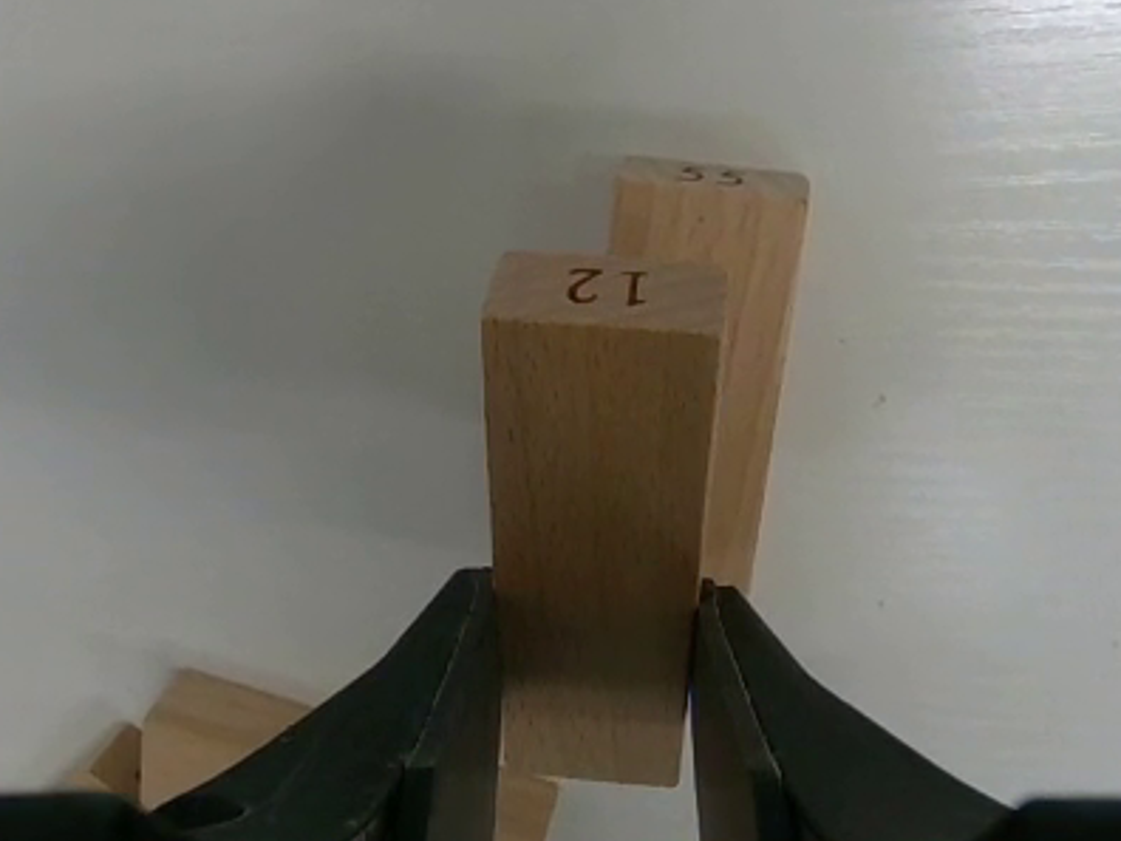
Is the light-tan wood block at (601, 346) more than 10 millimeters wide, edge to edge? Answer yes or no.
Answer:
yes
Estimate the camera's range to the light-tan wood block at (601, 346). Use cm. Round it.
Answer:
11 centimeters, roughly.
